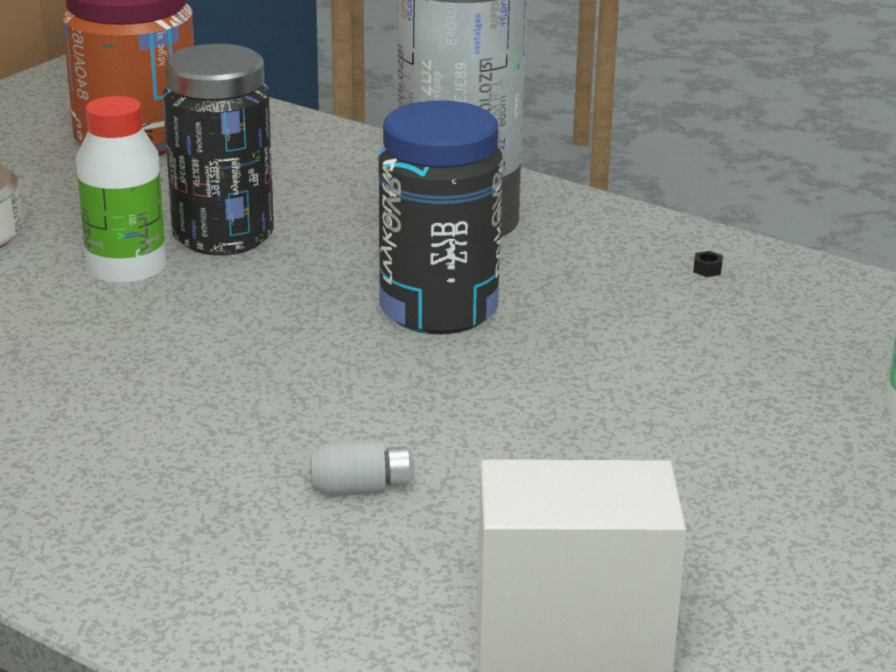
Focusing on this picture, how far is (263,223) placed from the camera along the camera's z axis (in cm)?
107.0

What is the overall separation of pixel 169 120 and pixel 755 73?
2.486 meters

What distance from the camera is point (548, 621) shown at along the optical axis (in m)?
0.715

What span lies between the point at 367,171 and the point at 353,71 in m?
1.859

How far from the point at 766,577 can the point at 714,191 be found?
7.085 feet

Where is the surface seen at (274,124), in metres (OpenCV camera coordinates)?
(-0.119, -0.145, 1.248)

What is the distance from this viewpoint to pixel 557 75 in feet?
11.018

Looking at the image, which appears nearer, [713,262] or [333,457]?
[333,457]

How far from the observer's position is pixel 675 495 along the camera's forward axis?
0.714 metres

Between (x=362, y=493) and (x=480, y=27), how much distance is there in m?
0.308

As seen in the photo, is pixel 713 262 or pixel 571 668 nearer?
pixel 571 668

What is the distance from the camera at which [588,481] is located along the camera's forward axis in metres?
0.722

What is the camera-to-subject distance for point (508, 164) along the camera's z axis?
1.077 m

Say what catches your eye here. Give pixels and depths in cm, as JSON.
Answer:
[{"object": "jar", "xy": [439, 216], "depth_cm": 94.8}]

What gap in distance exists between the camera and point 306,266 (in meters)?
1.059

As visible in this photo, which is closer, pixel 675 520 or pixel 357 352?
pixel 675 520

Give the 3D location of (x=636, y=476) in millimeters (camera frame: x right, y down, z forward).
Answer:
(75, 56, 725)

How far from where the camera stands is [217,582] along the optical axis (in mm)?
790
